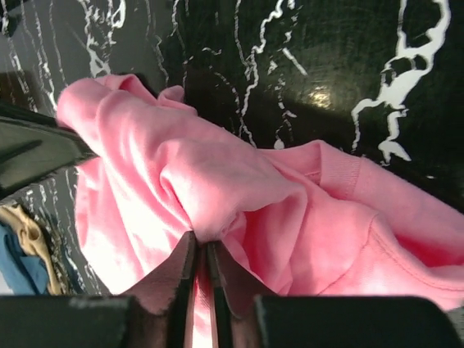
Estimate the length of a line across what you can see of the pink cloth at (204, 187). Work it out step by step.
True size ~ 22.0 cm
Opposite edges: (79, 182), (437, 199)
Size in the image = sqrt((437 - 79)**2 + (199 - 182)**2) = 358 px
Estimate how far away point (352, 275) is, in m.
0.148
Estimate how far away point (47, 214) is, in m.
0.479
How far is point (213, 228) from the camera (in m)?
0.136
